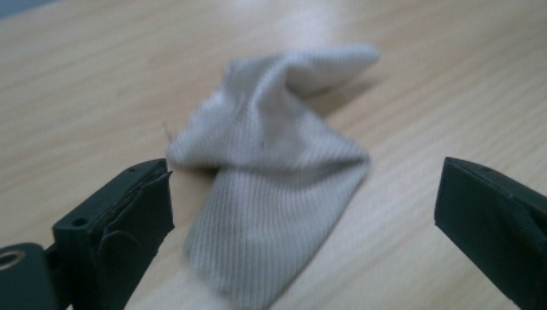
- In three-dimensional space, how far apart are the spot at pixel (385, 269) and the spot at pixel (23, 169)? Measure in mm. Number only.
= 259
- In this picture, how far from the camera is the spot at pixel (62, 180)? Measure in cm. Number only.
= 20.6
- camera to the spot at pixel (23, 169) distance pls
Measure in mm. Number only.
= 212
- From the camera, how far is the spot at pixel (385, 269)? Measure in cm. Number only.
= 16.0
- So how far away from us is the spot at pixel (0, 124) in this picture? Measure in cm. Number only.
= 23.9
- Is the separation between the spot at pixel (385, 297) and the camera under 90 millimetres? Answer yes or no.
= no
